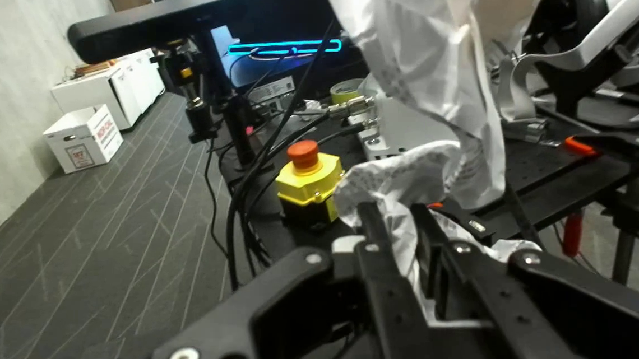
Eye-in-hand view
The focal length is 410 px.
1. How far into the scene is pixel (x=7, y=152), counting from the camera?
Close to 256.6cm.
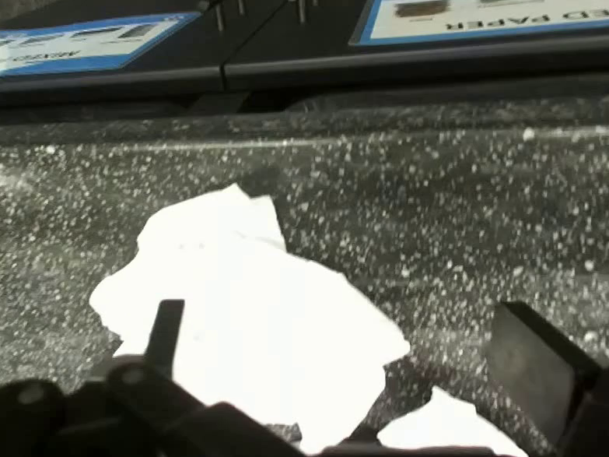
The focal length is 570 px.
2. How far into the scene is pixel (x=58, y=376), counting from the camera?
Close to 37.3cm.
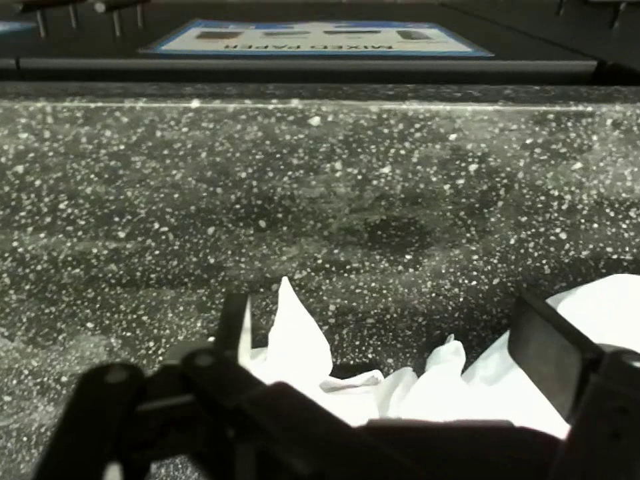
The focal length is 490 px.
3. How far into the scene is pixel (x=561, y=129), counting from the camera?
Close to 23.0cm.
